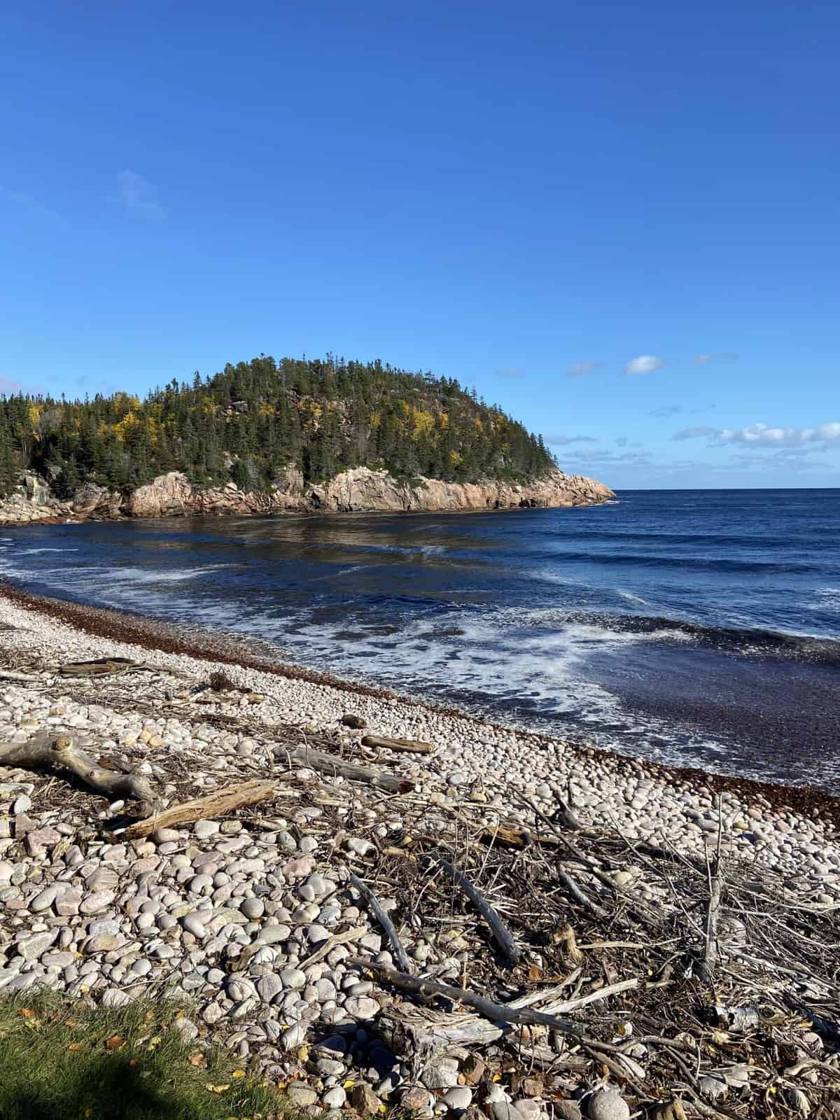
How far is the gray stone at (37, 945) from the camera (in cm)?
519.9
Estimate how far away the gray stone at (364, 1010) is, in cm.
477.0
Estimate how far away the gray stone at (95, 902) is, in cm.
579.3
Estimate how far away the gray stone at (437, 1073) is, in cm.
419.5
